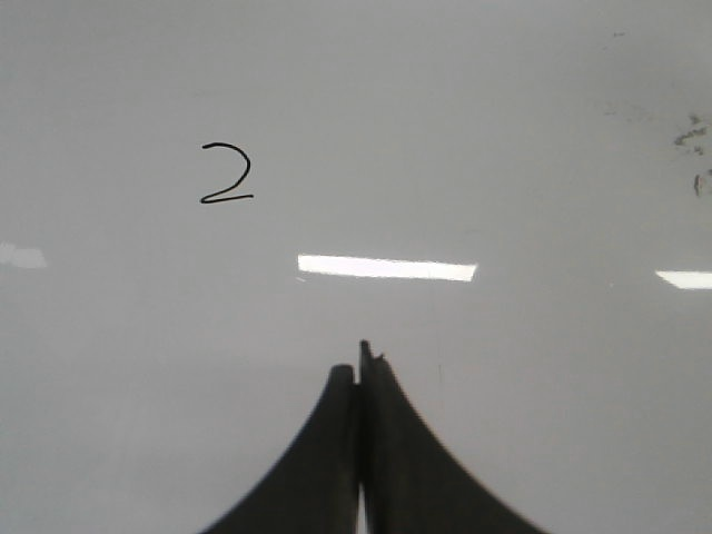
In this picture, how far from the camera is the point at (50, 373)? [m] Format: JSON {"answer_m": 0.352}
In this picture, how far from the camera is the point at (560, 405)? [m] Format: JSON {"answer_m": 0.357}
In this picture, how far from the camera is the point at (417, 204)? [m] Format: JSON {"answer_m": 0.371}
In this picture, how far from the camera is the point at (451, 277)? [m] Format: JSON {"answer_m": 0.365}
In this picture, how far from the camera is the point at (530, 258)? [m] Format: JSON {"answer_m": 0.367}
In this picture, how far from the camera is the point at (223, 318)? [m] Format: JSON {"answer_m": 0.358}
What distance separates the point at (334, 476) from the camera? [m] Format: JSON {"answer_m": 0.073}
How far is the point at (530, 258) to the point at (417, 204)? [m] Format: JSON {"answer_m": 0.083}
